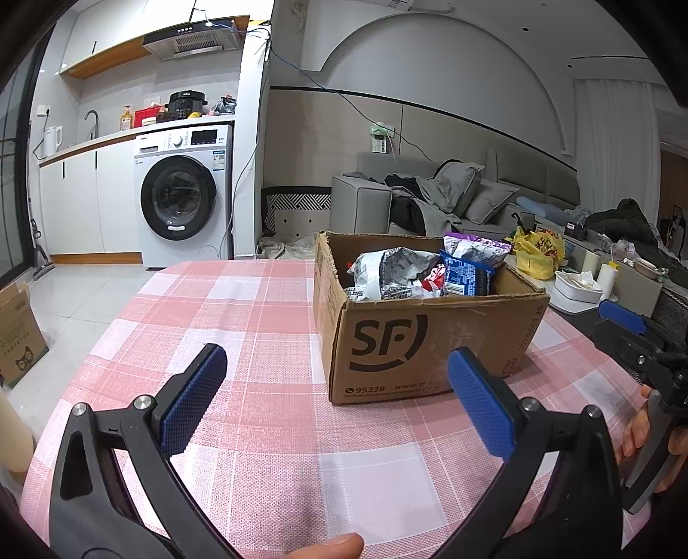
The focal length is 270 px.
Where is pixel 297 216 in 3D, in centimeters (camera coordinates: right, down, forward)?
(-37.4, -52.5, 247.0)

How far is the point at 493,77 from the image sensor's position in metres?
2.118

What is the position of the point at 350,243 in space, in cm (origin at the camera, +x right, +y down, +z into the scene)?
(1.9, -3.8, 35.9)

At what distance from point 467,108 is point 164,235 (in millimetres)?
3141

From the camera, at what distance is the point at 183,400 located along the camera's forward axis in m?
0.068

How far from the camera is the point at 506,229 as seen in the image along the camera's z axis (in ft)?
6.490

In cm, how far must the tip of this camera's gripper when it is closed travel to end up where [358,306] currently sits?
6.9

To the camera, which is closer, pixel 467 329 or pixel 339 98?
pixel 467 329

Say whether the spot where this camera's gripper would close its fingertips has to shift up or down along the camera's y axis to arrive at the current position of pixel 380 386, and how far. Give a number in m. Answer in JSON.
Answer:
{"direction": "down", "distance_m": 0.077}

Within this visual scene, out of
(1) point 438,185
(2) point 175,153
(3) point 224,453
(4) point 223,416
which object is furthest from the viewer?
(1) point 438,185

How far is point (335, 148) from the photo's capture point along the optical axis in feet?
7.468

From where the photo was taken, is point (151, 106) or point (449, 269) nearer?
point (449, 269)

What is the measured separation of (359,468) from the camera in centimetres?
18.2

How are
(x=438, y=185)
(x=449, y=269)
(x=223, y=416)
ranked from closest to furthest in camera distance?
(x=223, y=416) < (x=449, y=269) < (x=438, y=185)

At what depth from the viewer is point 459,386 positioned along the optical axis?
0.095 m

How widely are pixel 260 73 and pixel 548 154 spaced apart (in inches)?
144.63

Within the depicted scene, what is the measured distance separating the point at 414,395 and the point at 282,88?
2.553 metres

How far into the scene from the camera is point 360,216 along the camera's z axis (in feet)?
5.588

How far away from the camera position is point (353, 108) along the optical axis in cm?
215.0

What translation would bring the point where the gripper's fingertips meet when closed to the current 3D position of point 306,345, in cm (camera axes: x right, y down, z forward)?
(-3.9, 6.1, 20.4)

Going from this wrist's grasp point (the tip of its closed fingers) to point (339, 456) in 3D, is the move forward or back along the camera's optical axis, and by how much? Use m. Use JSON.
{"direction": "forward", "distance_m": 0.063}

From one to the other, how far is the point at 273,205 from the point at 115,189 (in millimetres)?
1449

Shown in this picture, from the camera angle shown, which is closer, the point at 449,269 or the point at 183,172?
the point at 449,269

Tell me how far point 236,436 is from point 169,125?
1.973 m

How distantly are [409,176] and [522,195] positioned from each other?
1470 millimetres

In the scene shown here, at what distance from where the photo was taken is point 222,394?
24.0 cm

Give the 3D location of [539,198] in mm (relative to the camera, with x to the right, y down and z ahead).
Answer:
(2578, -934, 2561)
